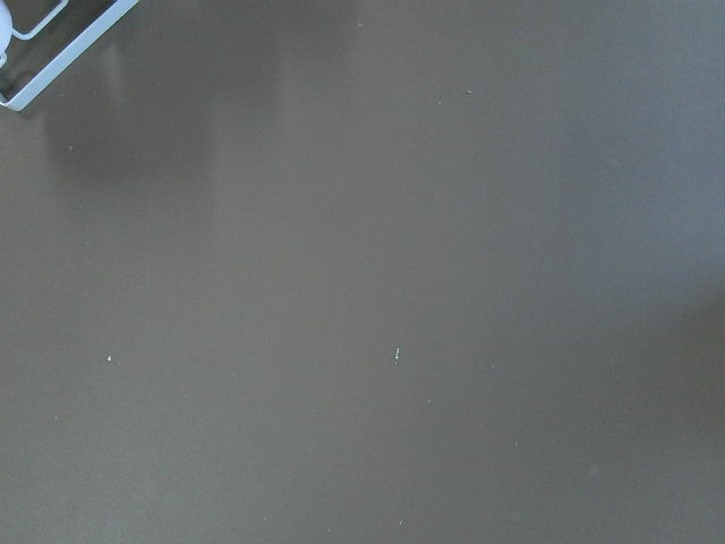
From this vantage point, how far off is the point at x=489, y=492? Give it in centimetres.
37.9 cm
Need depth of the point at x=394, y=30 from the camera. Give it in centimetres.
37.1 cm
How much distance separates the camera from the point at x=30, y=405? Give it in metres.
0.380 m
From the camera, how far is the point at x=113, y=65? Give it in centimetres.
37.4 cm
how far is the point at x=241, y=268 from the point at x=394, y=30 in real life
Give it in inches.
7.9 in
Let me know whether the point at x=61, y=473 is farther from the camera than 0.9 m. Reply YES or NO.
NO
